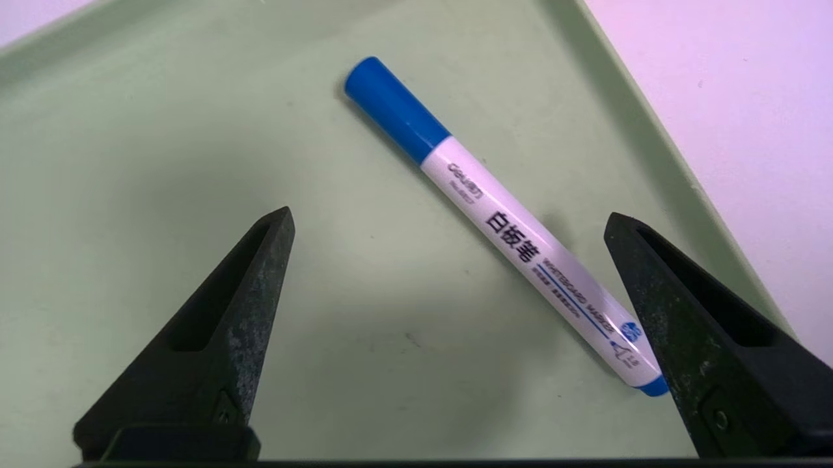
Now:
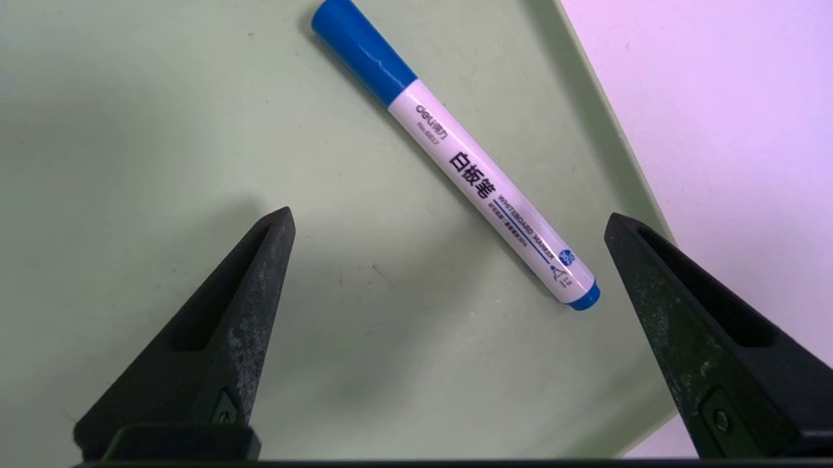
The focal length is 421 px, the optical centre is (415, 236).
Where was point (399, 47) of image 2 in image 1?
[436, 105]
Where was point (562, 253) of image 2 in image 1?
[625, 327]
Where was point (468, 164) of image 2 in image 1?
[507, 224]
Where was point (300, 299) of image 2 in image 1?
[329, 368]
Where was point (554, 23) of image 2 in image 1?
[606, 67]
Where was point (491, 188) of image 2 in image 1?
[533, 251]
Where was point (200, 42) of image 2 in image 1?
[244, 113]
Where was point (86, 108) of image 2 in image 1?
[143, 179]
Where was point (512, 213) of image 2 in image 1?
[560, 279]
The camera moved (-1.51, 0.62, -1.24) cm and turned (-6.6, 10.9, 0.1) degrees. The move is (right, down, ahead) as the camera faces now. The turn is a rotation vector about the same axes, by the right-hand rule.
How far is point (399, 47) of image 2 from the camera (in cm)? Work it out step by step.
In image 1: (436, 105)
Lens distortion: small
Without the rotation = (436, 105) rotated by (6.6, -10.9, -0.1) degrees = (354, 48)
Shift in x = 354 - 399 = -45 px
Pixels from centre = 354 - 415 = -61 px
Depth = (focal length · move right - pixels from centre · move ahead) / shift = (421 · (-1.51) - (-61) · (-1.24)) / (-45) = (-635.71 - 75.64) / (-45) = -711.35 / (-45) = 15.8 cm
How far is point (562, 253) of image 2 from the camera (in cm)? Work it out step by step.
In image 1: (625, 327)
Lens distortion: small
Without the rotation = (625, 327) rotated by (6.6, -10.9, -0.1) degrees = (530, 272)
Shift in x = 530 - 562 = -32 px
Pixels from centre = 530 - 415 = 115 px
Depth = (focal length · move right - pixels from centre · move ahead) / shift = (421 · (-1.51) - 115 · (-1.24)) / (-32) = (-635.71 - (-142.6)) / (-32) = -493.11 / (-32) = 15.4 cm
